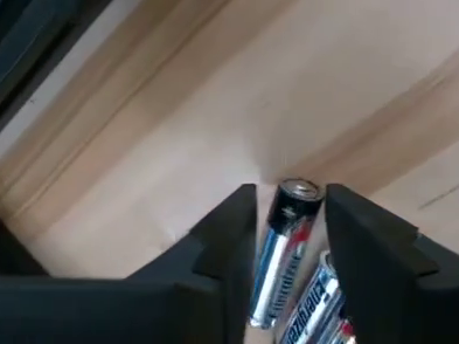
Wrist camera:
In the wrist camera image, pointing straight at the silvery-grey battery @ [286, 238] requires the gripper to move down.
